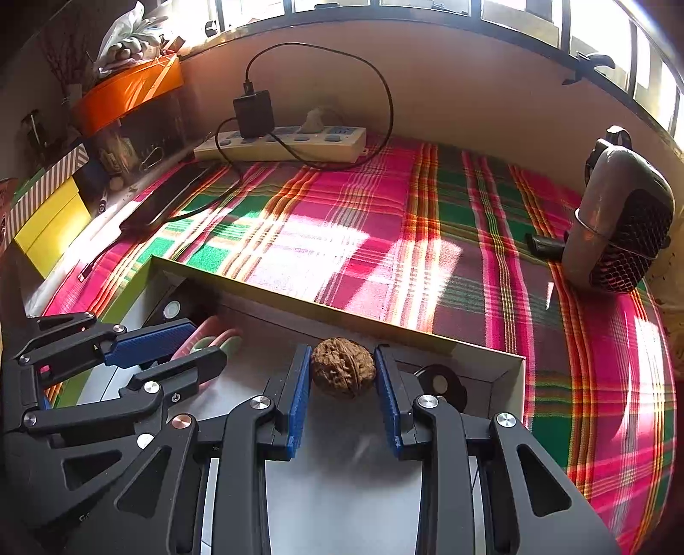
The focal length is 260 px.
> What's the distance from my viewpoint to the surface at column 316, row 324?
about 5.4 inches
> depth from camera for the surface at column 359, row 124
about 14.1 inches
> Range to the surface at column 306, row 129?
about 12.0 inches
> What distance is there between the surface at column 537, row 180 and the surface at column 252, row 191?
about 15.3 inches
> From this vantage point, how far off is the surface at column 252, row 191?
about 10.2 inches
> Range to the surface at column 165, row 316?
about 5.4 inches
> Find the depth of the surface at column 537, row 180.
about 11.1 inches
